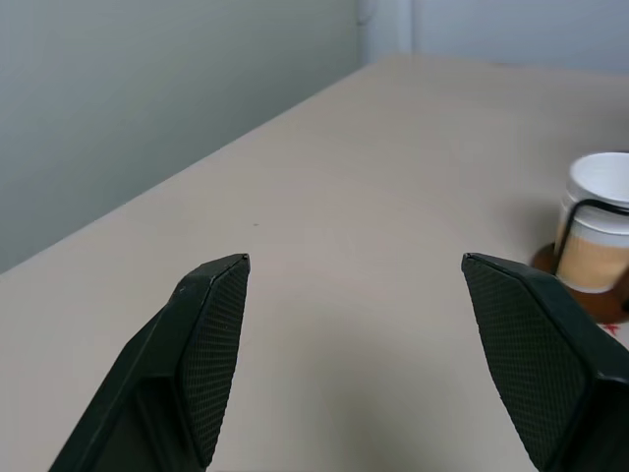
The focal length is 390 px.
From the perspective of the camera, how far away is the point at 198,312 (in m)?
0.069

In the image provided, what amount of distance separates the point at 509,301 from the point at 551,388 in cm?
1.9

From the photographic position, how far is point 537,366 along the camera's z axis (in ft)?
0.225

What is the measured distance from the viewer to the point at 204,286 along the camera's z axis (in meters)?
0.076

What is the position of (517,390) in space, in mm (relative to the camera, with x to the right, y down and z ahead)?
(40, 30, 76)

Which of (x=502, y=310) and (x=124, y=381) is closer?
(x=124, y=381)

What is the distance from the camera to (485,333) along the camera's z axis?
9.3cm

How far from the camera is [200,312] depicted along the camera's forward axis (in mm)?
69

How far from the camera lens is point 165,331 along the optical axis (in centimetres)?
6.5

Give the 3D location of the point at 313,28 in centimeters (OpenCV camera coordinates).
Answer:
(-0.4, -52.0, 95.0)

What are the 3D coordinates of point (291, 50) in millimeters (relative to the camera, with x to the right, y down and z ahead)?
(-56, -455, 934)

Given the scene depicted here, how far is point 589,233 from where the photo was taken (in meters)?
0.312

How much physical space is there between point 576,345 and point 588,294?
0.360m

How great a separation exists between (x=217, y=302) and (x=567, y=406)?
0.207 ft

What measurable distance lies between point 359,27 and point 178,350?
1175mm

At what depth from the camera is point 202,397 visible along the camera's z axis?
0.068 metres

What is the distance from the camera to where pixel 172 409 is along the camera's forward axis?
0.199 ft

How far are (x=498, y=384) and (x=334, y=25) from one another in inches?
42.25

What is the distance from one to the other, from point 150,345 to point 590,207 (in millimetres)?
344
